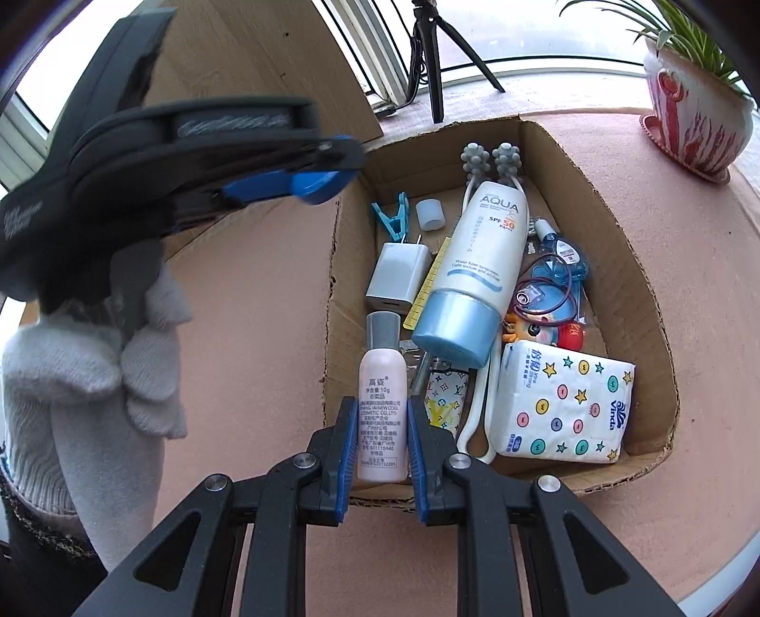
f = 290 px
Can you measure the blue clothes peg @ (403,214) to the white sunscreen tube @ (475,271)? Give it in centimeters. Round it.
Approximately 11 cm.

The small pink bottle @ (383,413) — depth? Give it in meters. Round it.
Approximately 0.11 m.

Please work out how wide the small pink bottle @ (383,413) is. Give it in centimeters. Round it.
Approximately 2 cm.

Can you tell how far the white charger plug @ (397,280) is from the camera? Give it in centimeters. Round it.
Approximately 19 cm.

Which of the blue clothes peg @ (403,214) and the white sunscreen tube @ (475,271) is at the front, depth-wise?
The white sunscreen tube.

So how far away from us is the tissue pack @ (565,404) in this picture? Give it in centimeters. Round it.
Approximately 11 cm.

